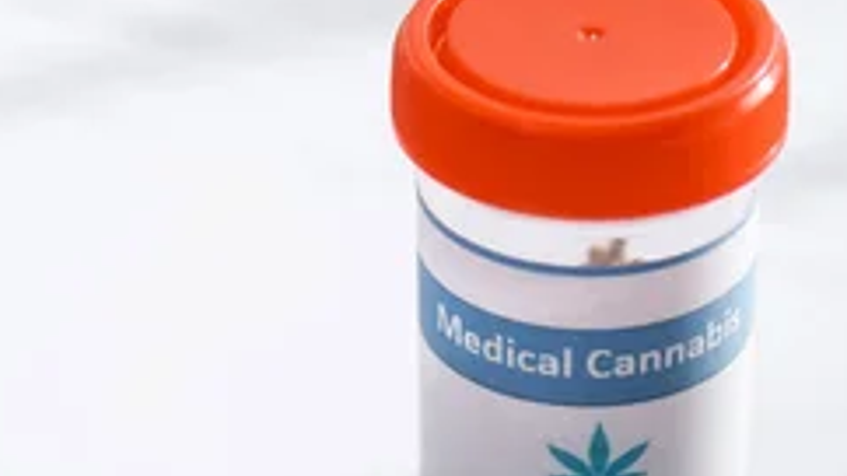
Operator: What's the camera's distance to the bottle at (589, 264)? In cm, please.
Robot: 48.4 centimetres
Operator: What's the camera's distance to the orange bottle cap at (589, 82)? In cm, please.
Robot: 48.1 centimetres
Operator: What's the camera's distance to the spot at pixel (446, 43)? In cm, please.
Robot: 49.0 centimetres
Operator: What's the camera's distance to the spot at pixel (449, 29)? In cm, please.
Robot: 49.1 centimetres
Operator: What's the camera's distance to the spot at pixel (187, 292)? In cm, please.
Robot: 57.0 centimetres
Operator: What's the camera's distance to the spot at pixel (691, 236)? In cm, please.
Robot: 48.6 centimetres
